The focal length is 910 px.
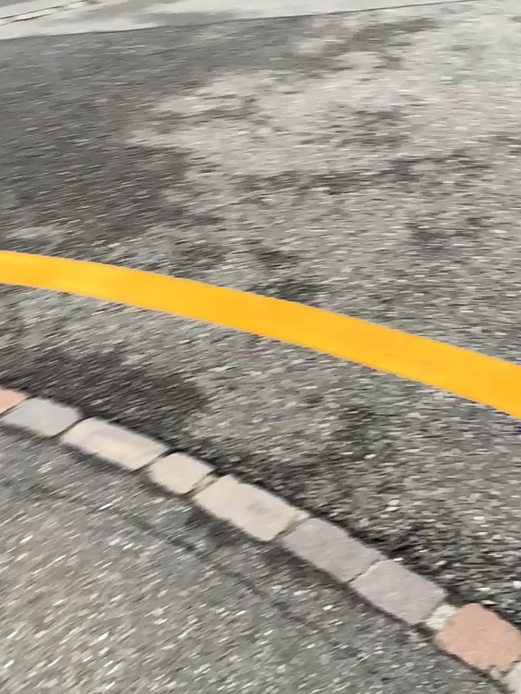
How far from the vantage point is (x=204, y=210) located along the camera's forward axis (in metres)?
2.92

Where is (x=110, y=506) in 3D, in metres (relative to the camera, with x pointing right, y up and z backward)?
(-0.29, -0.31, -1.83)

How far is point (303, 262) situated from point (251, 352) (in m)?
0.43

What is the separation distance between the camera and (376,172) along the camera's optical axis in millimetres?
2999

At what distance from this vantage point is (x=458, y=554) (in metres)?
1.64

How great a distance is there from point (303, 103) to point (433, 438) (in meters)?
2.08

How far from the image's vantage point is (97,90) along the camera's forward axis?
4073 millimetres

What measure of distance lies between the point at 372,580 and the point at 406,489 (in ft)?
0.81

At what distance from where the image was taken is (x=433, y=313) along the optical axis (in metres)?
2.26

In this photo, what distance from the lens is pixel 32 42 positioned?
15.9 ft

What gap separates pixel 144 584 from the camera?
5.42 ft

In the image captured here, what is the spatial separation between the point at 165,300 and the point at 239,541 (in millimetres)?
934

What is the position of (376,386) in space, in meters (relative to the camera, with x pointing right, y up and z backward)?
(0.26, -0.09, -2.07)

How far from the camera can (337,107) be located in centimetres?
353

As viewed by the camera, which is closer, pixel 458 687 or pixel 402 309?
pixel 458 687

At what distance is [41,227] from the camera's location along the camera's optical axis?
9.73 feet

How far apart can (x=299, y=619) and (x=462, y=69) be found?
9.27 feet

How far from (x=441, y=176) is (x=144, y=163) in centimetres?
110

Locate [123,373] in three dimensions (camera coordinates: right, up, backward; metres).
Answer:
(-0.33, -0.06, -2.23)
